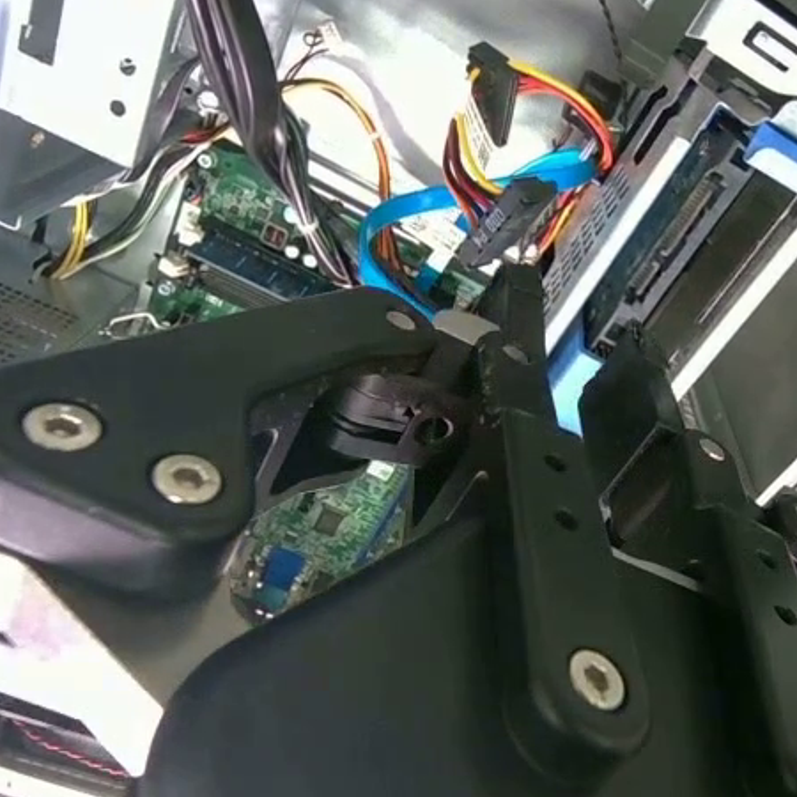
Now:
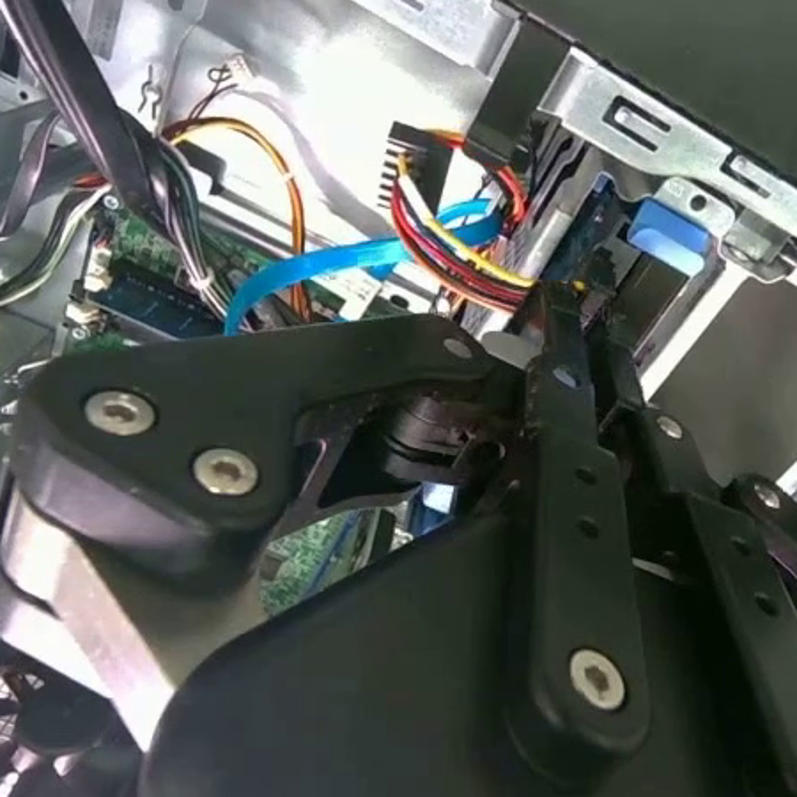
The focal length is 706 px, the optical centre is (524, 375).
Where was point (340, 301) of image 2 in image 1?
[428, 251]
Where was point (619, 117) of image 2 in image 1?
[757, 41]
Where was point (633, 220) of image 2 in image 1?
[748, 144]
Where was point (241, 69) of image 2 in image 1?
[332, 35]
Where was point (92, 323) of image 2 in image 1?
[181, 277]
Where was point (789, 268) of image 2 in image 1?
out of view
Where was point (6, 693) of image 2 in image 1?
hidden
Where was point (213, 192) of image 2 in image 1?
hidden
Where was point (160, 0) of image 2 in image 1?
out of view
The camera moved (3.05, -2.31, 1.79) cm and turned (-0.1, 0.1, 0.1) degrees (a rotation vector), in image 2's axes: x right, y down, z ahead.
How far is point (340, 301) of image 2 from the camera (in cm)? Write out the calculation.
Same point in image 1: (428, 251)
Lens distortion: small
Without the rotation = (428, 251) rotated by (0.1, -0.1, -0.1) degrees = (426, 250)
Parallax in x = 426 - 340 = 86 px
Pixels from centre = 426 - 524 = -98 px
Depth = (focal length * move right - pixels from centre * move ahead) / parallax = (706 * 3.05 - (-98) * 1.79) / 86 = (2153.3 - (-175.42)) / 86 = 2328.72 / 86 = 27.1 cm
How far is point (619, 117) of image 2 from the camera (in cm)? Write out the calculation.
Same point in image 1: (757, 41)
Lens distortion: small
Without the rotation = (757, 41) rotated by (0.1, -0.1, -0.1) degrees = (755, 39)
Parallax in x = 755 - 619 = 136 px
Pixels from centre = 755 - 524 = 231 px
Depth = (focal length * move right - pixels from centre * move ahead) / parallax = (706 * 3.05 - 231 * 1.79) / 136 = (2153.3 - 413.49) / 136 = 1739.81 / 136 = 12.8 cm
